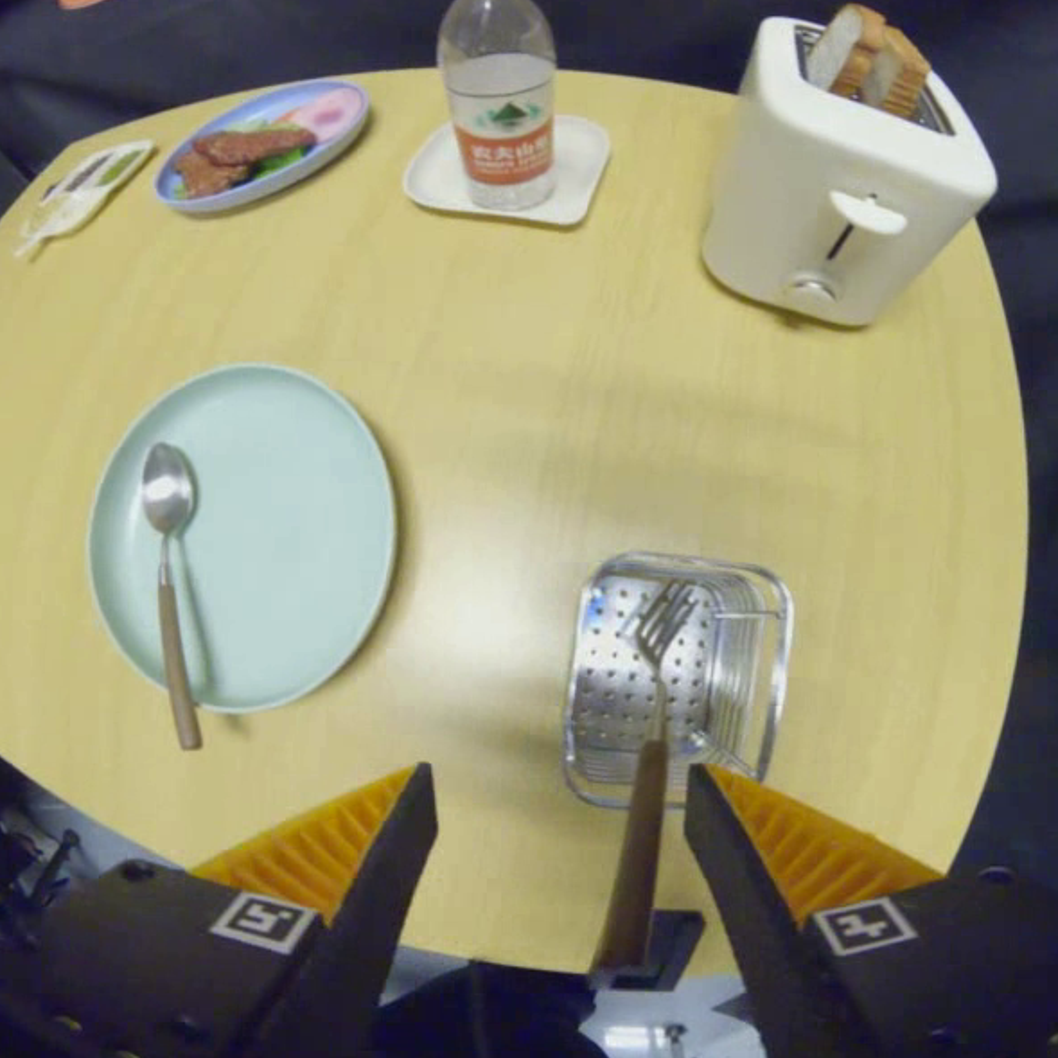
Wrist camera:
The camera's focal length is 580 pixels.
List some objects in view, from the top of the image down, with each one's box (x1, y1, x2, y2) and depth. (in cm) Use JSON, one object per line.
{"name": "white toaster", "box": [702, 18, 997, 327], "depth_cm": 21.5}
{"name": "small white tray", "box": [402, 115, 611, 226], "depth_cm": 33.9}
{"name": "brown meat", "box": [174, 151, 246, 199], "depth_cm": 31.2}
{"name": "light green plate", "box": [88, 365, 397, 713], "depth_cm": 28.5}
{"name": "metal wire basket", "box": [564, 553, 792, 808], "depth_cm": 28.8}

